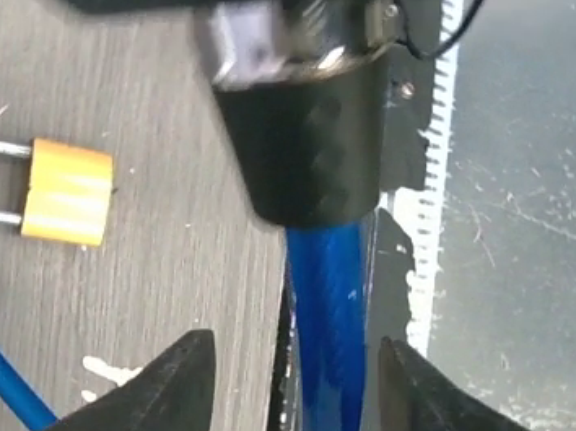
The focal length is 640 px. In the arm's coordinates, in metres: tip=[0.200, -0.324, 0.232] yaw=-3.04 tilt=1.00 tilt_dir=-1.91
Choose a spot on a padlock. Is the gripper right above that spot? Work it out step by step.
Padlock: pixel (69, 179)
Going straight down, the gripper lands at: (66, 296)
Offset right in the picture ≈ -0.004 m
Offset up in the picture ≈ 0.058 m
Picture right, in the arm's axes = (cos(yaw), sin(yaw)) = (cos(-3.04), sin(-3.04)) = (-0.995, -0.101)
Picture up, in the arm's axes = (-sin(yaw), cos(yaw)) = (0.101, -0.995)
Move = offset right × picture right + offset up × picture up = -0.004 × (-0.995, -0.101) + 0.058 × (0.101, -0.995) = (0.010, -0.057) m
Goal = tip + move = (0.200, -0.324) + (0.010, -0.057) = (0.210, -0.381) m
Length of the move = √(0.010² + (-0.057)²) = 0.058 m
Lined up (within 0.02 m)? 0.058 ≥ 0.02, so no
